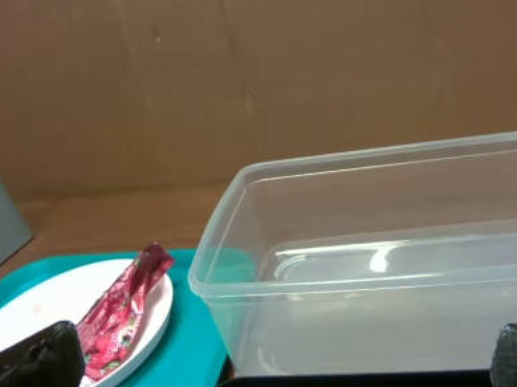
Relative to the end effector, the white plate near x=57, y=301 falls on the left.
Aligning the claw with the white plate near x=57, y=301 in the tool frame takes 23.2 cm left and 21.3 cm down.
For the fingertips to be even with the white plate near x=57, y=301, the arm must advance 27.3 cm.
